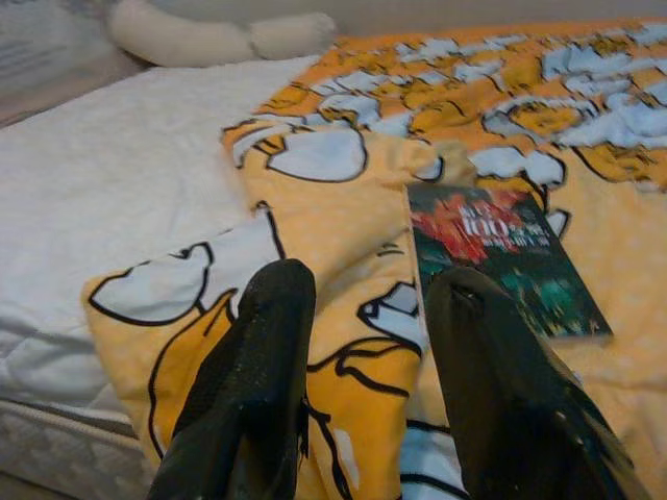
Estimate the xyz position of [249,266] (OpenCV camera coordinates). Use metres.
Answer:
(-0.081, 0.014, 0.392)

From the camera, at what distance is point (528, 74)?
31.73 inches

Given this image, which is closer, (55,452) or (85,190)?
(55,452)

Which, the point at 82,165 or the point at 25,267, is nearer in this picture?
the point at 25,267

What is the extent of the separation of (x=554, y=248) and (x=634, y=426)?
0.178 metres

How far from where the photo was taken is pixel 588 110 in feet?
2.140

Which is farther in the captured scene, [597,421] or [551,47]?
[551,47]

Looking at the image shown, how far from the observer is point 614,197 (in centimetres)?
44.7

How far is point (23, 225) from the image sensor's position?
0.627 m

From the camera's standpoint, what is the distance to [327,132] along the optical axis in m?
0.567

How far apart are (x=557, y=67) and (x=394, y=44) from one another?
1.578 feet

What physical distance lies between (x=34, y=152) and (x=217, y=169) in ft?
1.629

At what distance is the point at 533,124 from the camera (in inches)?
25.29

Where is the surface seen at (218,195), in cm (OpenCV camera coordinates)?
(-17.0, -8.0, 60.8)

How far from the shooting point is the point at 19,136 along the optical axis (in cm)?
100.5

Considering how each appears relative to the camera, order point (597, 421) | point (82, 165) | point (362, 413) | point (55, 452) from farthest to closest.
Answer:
point (82, 165) > point (55, 452) > point (362, 413) > point (597, 421)

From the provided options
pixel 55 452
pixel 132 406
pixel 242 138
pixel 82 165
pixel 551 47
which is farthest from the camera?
pixel 551 47

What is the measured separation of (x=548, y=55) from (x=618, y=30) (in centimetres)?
32.1

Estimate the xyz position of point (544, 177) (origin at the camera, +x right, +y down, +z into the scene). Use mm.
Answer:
(243, -86, 495)

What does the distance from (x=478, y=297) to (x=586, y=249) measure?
37.3 cm

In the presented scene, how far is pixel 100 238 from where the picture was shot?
565 mm

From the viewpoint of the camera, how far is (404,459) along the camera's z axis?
277 millimetres

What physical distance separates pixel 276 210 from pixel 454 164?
0.676ft
